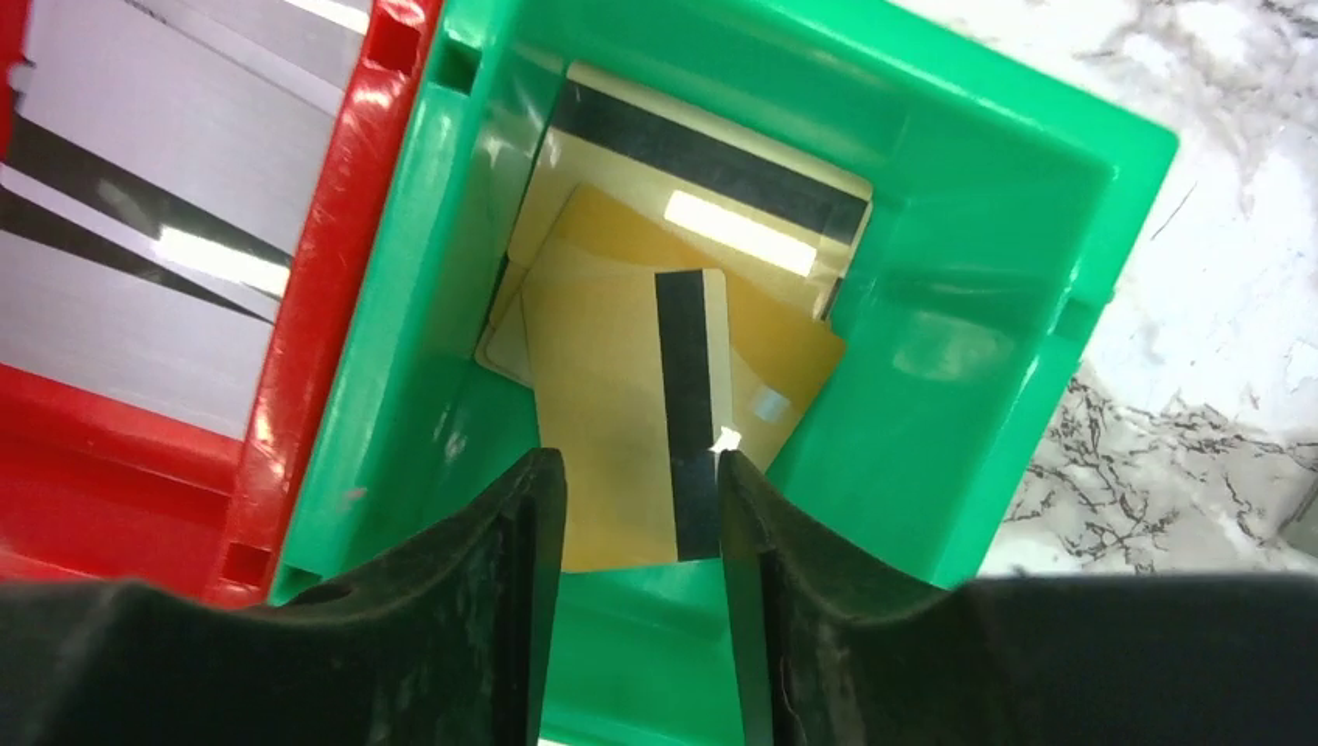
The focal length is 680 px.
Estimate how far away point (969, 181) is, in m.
0.14
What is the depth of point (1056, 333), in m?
0.12
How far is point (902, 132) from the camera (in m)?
0.14
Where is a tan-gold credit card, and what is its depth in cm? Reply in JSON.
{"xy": [624, 330], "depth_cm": 18.1}
